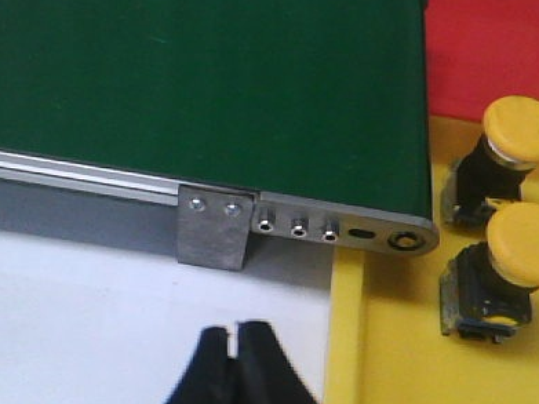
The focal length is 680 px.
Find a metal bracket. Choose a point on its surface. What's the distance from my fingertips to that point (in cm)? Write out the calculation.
Where the fingertips would meet: at (251, 378), depth ≈ 11.7 cm
Metal bracket: at (212, 215), depth ≈ 30.0 cm
Ahead = object depth − fingertip depth = 30.0 − 11.7 = 18.3 cm
Right of the fingertips ≈ -1.2 cm
Down from the fingertips ≈ -2.1 cm
Distance = √(ahead² + right² + down²) = √(18.3² + (-1.2)² + (-2.1)²) = 18.5 cm
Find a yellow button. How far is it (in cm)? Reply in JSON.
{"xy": [521, 126], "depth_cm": 31.3}
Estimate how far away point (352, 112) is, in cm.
31.7
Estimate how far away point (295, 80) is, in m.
0.32
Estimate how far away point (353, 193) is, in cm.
29.2
